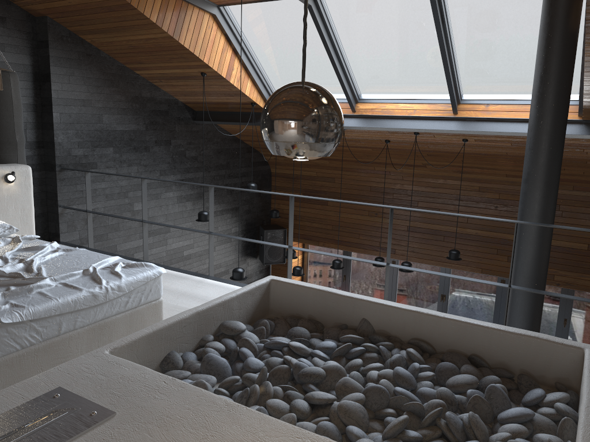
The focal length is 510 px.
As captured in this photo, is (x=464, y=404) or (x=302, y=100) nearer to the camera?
(x=302, y=100)

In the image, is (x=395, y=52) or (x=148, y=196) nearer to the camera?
(x=395, y=52)

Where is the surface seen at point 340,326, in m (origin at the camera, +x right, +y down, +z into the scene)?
(0.26, 0.61, 2.90)

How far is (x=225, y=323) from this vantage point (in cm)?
277

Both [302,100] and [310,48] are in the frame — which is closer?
[302,100]

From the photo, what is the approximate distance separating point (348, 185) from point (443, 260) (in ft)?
6.97

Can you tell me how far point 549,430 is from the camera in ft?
6.59

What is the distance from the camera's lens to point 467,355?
2605 millimetres

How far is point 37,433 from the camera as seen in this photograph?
5.12 feet

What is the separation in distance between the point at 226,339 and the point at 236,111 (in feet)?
17.8

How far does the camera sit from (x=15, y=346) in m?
2.40

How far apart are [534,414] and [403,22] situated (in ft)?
14.6

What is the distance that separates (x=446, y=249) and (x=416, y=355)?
20.7 ft

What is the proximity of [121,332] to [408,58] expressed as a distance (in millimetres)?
4447

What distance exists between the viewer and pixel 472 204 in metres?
8.17

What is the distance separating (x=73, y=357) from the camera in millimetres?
2678

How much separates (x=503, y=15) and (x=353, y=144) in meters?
3.29

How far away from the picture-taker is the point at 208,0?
591 cm

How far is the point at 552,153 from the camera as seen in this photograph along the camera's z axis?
13.2ft

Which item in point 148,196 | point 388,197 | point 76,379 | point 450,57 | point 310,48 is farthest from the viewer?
point 388,197

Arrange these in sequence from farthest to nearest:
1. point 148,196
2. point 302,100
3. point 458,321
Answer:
point 148,196, point 458,321, point 302,100

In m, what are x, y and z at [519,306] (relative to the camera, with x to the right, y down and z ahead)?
(1.90, 0.73, 4.32)

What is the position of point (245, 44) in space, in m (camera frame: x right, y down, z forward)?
(-0.64, -2.26, 6.57)
